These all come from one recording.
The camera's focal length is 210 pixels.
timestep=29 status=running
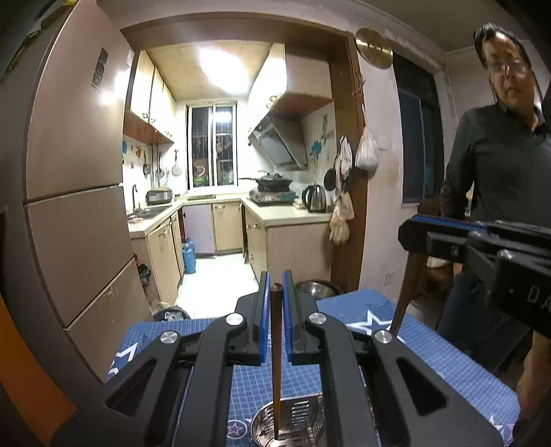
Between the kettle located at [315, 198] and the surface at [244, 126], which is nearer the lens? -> The kettle located at [315, 198]
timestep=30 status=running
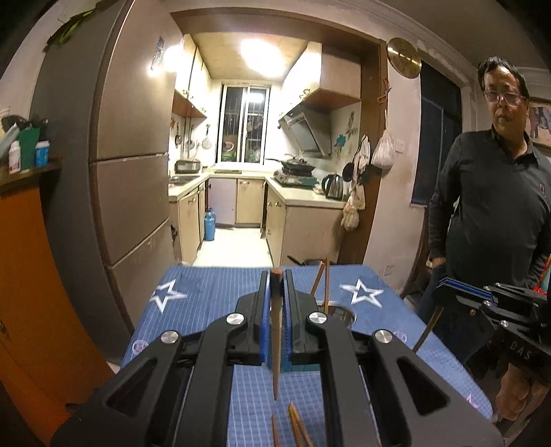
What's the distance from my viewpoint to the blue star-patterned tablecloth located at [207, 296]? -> Approx. 0.57 meters
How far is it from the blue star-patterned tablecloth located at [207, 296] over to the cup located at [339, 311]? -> Approx. 0.38 meters
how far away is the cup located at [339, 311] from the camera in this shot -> Approx. 0.36 meters
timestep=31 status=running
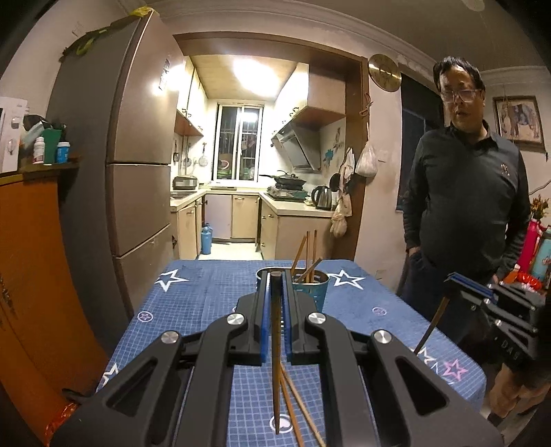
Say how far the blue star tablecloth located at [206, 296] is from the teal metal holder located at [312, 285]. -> Approx. 0.33 meters
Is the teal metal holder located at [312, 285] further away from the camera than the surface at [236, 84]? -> No
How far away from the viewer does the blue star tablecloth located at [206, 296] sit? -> Approx. 0.56 meters
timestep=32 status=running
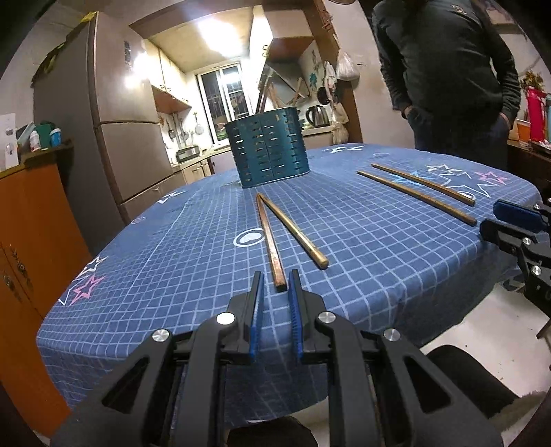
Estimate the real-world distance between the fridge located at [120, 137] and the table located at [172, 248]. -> Approx. 0.80 meters
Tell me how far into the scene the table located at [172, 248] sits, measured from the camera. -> Approx. 0.24 meters
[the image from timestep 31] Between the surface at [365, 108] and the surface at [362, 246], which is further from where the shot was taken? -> The surface at [362, 246]
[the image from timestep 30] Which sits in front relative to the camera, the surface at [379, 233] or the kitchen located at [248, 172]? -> The surface at [379, 233]
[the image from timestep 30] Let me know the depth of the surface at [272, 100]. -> Approx. 2.98 meters
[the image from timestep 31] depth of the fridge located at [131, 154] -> Approx. 0.65 meters
